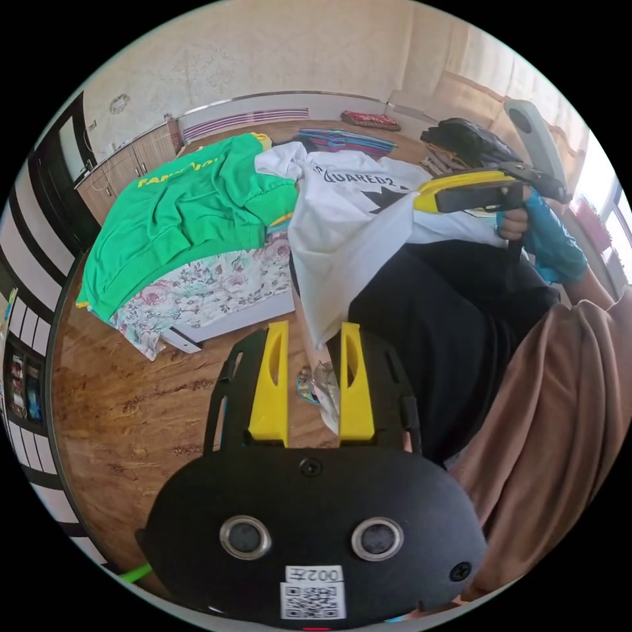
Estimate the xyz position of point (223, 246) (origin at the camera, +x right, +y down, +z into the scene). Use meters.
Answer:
(-0.246, -0.189, 0.416)

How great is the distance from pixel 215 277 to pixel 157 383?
0.92 m

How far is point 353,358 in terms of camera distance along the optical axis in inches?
3.65

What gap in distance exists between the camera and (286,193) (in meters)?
0.38

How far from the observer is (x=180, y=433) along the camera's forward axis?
0.73 metres

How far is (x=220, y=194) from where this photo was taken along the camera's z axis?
1.197 ft

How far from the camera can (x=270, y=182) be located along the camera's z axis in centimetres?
36.0

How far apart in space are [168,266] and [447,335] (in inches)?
23.76

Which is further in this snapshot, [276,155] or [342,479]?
[276,155]

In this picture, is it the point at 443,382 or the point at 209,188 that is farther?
the point at 209,188

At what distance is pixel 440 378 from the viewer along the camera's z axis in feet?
0.49

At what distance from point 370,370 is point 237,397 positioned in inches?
2.43

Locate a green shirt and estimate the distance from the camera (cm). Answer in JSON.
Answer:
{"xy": [178, 217], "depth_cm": 33.4}

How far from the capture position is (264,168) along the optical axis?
0.36 metres

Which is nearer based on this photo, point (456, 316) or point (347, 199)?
point (456, 316)

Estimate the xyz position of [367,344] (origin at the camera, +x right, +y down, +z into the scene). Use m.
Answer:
(0.025, 0.013, 0.098)

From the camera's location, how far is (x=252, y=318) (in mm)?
889

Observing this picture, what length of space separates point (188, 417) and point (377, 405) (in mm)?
1146

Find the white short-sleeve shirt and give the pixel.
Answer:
(342,217)

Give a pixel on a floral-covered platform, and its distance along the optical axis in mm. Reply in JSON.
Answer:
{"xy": [217, 289], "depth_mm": 558}
